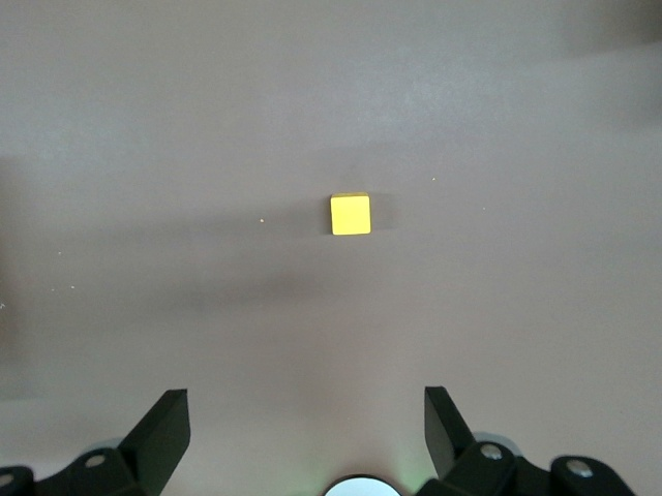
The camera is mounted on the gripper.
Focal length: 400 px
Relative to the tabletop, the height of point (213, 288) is 0.0 inches.
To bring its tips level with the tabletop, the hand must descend 16.5 inches.
